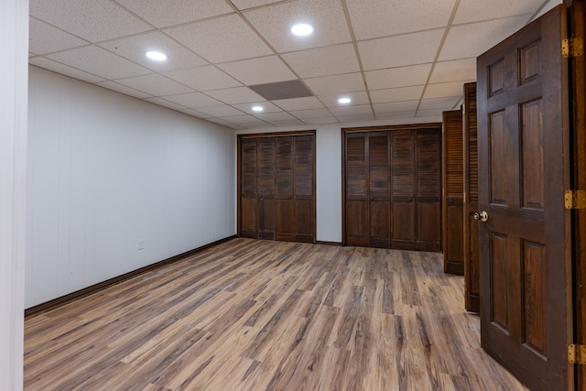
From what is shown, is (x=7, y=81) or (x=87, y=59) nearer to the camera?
(x=7, y=81)

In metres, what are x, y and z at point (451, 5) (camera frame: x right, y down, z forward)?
(1.02, -1.22, 1.87)

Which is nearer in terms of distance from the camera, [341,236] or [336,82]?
[336,82]

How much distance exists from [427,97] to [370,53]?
179 cm

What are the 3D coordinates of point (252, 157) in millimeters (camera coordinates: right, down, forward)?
(-901, -830, 6406)

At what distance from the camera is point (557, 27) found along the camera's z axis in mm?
1557

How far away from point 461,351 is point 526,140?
1568 millimetres

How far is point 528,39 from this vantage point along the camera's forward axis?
173cm

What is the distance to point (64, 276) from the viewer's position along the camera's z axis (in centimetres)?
306

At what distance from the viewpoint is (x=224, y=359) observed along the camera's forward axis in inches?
82.0

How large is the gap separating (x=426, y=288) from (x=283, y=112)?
3309mm

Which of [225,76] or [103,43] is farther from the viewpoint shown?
[225,76]

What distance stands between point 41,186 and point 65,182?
0.23 metres

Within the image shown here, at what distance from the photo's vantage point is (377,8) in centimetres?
189

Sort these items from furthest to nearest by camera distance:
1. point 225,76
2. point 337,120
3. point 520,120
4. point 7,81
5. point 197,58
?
point 337,120 > point 225,76 > point 197,58 > point 520,120 > point 7,81

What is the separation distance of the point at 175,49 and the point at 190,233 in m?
3.29

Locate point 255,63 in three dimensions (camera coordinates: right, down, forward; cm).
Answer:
(-36, -126, 277)

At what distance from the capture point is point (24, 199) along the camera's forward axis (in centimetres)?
106

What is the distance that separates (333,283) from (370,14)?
2.89 meters

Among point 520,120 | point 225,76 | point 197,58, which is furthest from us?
point 225,76

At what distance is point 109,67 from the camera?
282 cm

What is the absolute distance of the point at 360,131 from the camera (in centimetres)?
561

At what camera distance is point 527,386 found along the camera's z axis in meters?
1.77
